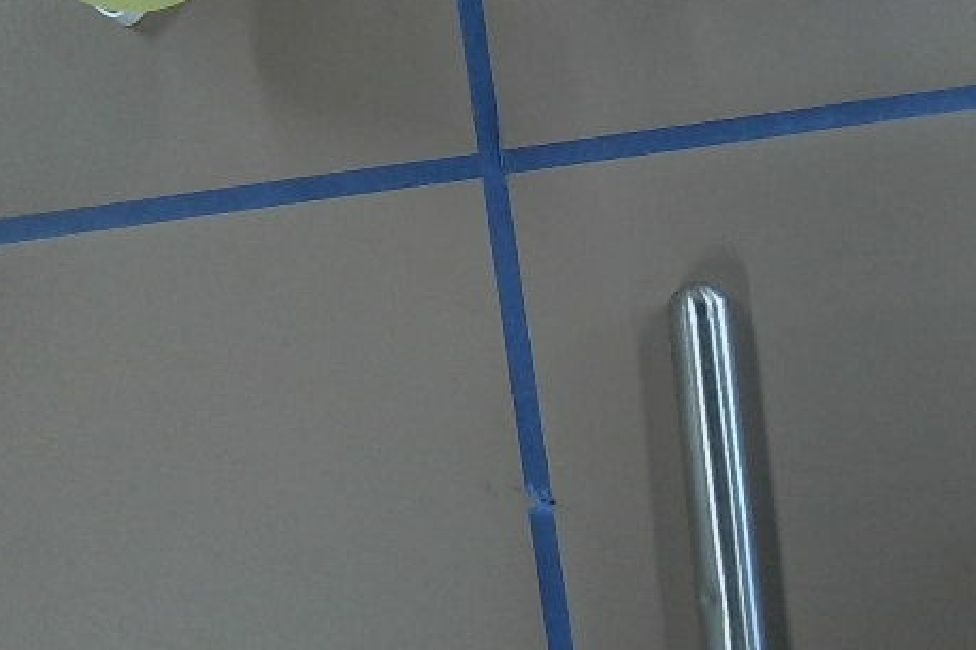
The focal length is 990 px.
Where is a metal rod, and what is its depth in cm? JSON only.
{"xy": [704, 329], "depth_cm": 38.3}
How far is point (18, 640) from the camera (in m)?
0.383
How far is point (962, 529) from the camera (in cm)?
39.8
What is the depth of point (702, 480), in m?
0.384
